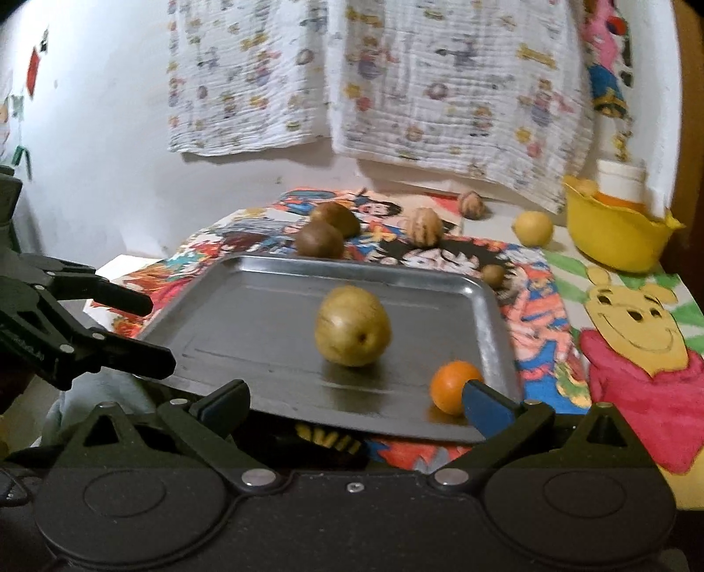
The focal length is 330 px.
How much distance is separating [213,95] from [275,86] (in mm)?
189

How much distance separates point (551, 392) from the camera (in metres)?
0.19

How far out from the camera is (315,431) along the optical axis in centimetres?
19.5

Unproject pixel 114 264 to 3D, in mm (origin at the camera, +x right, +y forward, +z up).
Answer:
(-973, 1057, 159)

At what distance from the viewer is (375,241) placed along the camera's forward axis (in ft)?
1.50

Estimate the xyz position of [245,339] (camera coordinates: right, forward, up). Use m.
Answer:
(-0.095, 0.271, -0.030)

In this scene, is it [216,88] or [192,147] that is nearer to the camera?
[216,88]

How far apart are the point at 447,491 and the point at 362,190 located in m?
0.66

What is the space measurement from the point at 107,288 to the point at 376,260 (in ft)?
1.00

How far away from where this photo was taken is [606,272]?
0.38 meters

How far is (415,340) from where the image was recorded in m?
0.27

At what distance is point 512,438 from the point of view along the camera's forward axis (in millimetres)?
68

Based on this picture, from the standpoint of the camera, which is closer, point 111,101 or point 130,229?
point 111,101

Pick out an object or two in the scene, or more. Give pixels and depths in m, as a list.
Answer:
- dull grey metal tray [273, 308]: 0.309 m
- printed paper-like cover [638, 335]: 0.258 m
- glossy yellow plastic bowl [616, 238]: 0.337 m

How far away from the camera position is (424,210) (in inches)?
16.47

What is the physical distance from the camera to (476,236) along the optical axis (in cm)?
48.2

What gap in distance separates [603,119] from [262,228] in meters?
0.63

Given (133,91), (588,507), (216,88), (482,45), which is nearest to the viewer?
(588,507)
